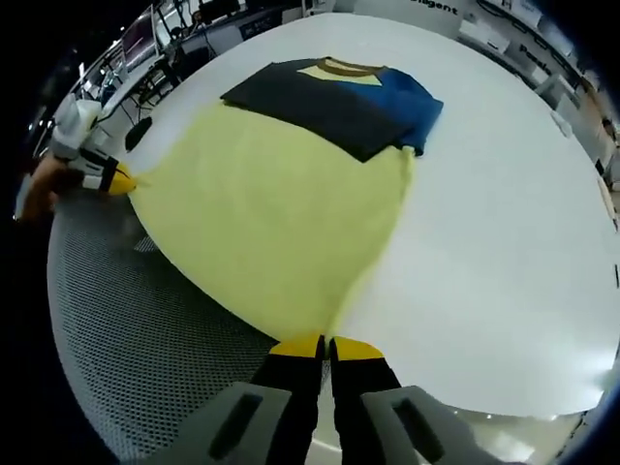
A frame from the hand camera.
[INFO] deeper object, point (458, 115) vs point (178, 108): point (178, 108)
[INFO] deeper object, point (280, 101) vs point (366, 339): point (280, 101)
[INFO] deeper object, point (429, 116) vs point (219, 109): point (219, 109)
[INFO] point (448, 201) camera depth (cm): 19
